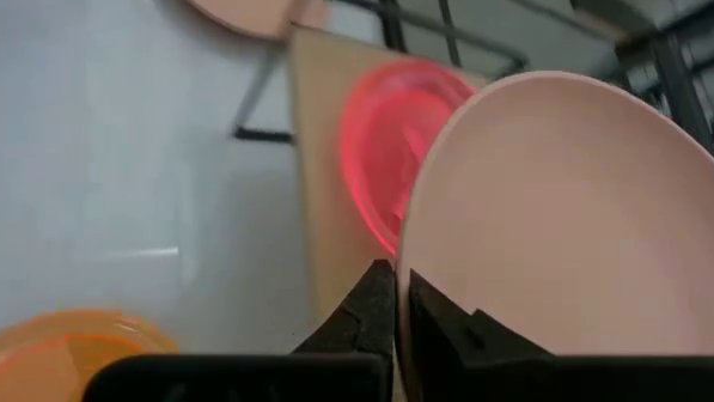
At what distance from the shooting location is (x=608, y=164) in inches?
6.53

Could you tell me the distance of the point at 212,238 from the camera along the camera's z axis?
1.082 feet

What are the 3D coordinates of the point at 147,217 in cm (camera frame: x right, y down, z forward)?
(-16.7, 1.3, 30.8)

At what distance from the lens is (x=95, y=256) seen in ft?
0.929

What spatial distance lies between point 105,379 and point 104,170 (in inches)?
12.53

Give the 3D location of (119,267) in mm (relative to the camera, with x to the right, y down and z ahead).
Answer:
(-179, 50, 289)

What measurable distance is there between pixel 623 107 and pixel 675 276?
76mm

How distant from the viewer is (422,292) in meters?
0.084

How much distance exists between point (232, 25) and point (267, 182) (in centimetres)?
15.3

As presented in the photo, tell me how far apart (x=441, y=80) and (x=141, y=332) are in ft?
0.942

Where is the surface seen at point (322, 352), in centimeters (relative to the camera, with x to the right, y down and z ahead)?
(-0.5, 2.3, 6.0)

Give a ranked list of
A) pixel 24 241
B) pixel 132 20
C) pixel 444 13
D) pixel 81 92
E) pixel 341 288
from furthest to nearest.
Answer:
pixel 444 13 → pixel 132 20 → pixel 81 92 → pixel 24 241 → pixel 341 288

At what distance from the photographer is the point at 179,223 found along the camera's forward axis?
1.050 ft

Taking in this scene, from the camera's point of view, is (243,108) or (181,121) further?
(243,108)

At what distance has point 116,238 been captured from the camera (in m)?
0.293

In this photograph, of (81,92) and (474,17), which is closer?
(81,92)

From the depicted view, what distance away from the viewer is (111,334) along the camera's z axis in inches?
10.86

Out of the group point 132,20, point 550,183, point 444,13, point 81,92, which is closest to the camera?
point 550,183

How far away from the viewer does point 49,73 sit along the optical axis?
0.980 feet

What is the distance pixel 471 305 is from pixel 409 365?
43mm

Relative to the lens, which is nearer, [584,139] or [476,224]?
[476,224]

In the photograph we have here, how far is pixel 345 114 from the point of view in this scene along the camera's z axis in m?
0.238

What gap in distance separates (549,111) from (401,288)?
10.5 centimetres
